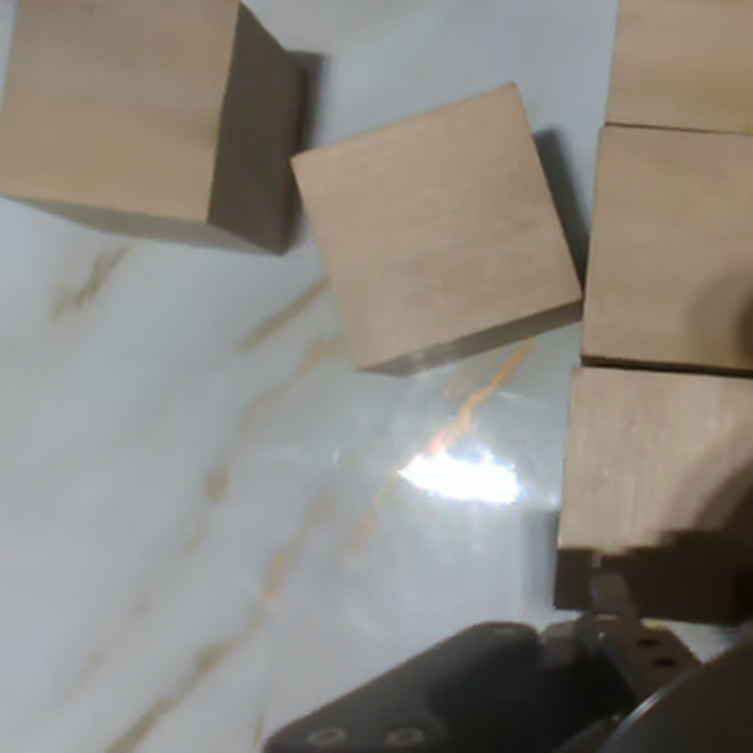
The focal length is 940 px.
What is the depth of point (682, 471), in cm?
23.0
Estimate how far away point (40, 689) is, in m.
0.300
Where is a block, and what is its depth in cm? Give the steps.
Pixel: (425, 191)
Endpoints: (329, 270), (550, 200)
Size in the image = sqrt((550 - 329)**2 + (270 - 200)**2) = 232 px
True size ~ 5.8 cm
Distance from the camera = focal length * true size / size in the image = 940 * 5.8 / 232 = 23.5 cm
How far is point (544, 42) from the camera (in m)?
0.295
